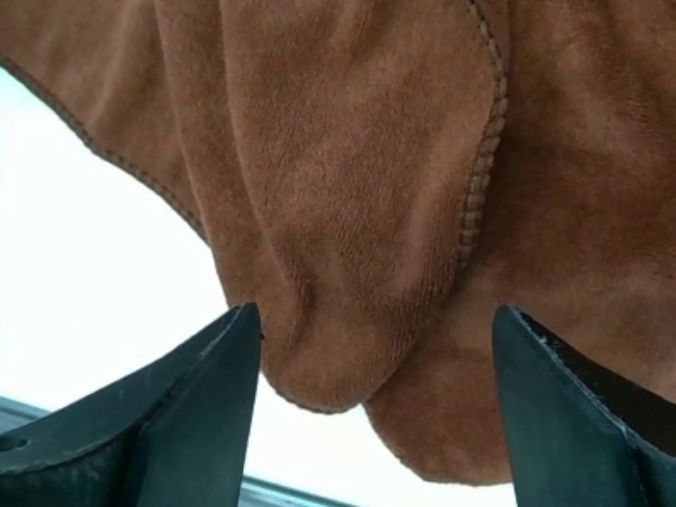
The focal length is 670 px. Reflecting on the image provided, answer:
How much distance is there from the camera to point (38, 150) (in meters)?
0.278

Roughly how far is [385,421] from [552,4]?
0.443 ft

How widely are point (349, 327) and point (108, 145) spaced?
12.2 cm

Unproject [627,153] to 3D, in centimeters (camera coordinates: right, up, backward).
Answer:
(7.5, 2.6, -16.7)

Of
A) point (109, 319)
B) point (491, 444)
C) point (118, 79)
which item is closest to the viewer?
point (491, 444)

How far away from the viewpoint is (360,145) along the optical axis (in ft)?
0.610

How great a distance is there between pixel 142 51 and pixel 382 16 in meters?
0.098

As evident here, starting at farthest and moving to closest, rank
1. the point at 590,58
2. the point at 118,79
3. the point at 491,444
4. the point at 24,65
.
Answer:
the point at 24,65, the point at 118,79, the point at 491,444, the point at 590,58

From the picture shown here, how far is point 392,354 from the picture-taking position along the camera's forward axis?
193 millimetres

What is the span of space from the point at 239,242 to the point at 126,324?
0.090 metres

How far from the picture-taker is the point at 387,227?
182 mm

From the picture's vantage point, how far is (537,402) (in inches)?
4.30

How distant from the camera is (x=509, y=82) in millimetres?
176

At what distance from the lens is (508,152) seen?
0.594 feet

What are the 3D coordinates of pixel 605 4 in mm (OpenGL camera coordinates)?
(67, 63, -163)

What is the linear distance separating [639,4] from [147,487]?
0.155 m

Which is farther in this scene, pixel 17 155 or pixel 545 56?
pixel 17 155

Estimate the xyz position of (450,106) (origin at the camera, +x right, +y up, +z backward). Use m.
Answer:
(0.030, 0.039, -0.174)

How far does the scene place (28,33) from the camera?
0.261m

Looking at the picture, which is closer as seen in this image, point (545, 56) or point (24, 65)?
point (545, 56)

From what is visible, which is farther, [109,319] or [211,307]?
[109,319]

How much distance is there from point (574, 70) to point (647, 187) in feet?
0.117

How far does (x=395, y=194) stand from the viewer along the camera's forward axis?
7.13 inches
